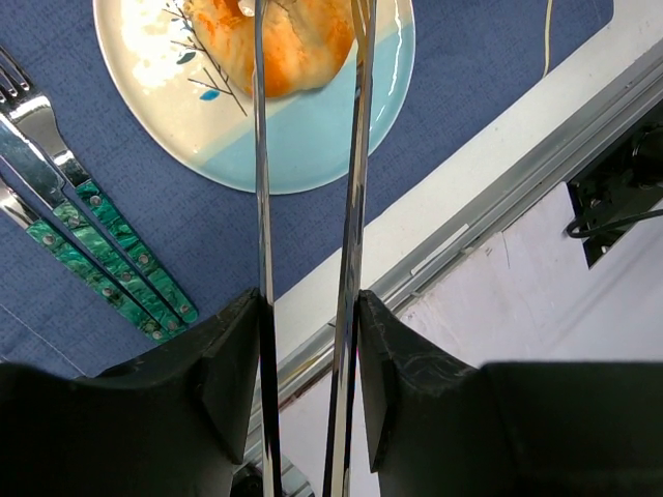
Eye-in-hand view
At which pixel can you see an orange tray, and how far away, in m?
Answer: I can't tell, because I don't see any orange tray.
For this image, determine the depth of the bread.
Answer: About 0.236 meters from the camera.
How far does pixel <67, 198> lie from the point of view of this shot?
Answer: I'd say 0.244 meters.
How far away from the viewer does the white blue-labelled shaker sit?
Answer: I'd need a view that shows the white blue-labelled shaker, and this one doesn't.
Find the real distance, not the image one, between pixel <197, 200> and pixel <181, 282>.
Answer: 0.059 meters or so.
